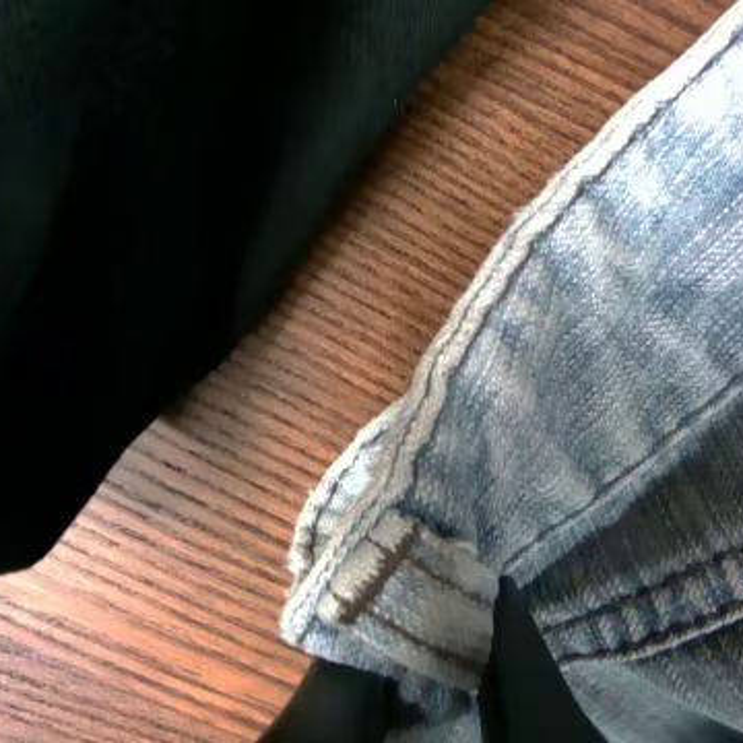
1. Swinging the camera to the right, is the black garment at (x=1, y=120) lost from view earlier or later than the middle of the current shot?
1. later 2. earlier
2
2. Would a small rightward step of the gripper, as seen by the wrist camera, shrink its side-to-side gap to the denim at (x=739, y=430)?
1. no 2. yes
2
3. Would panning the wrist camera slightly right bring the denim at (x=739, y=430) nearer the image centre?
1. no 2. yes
2
